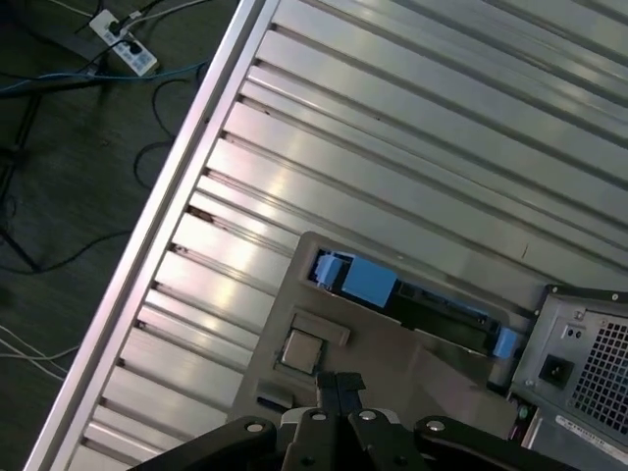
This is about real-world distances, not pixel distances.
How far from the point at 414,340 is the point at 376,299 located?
176 millimetres

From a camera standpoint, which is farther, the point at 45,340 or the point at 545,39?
the point at 45,340

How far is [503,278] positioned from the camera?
1.253ft

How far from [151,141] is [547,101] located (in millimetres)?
1119

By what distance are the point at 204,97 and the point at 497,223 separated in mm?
315

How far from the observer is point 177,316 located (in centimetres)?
37.4

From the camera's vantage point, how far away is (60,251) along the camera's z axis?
1.191 meters

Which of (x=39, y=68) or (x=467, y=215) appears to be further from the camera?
(x=39, y=68)

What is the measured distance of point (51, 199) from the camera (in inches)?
47.06

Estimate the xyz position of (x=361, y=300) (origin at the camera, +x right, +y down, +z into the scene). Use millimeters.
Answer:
(28, 34, 220)

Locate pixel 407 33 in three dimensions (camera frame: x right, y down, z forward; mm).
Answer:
(97, -208, 390)

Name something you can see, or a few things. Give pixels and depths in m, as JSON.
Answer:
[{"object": "small square chip", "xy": [300, 350], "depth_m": 0.357}, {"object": "disk", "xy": [443, 311], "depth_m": 0.224}, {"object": "grey holder", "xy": [392, 344], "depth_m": 0.368}]

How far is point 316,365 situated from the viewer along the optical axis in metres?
0.357

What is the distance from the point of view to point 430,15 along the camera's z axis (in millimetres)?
392

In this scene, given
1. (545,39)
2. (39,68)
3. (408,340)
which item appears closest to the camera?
(408,340)

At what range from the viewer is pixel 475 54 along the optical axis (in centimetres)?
39.1

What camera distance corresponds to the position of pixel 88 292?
1.189m

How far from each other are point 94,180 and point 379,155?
1.109m
